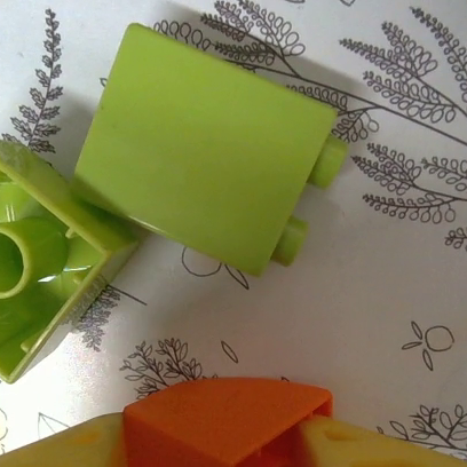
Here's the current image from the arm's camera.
From the image, the width of the tipped green brick at pixel (208, 163) is estimated at 3.8cm.
distance from the single orange brick at pixel (226, 442) to the overturned green brick at pixel (8, 254) is roughly 5.4cm
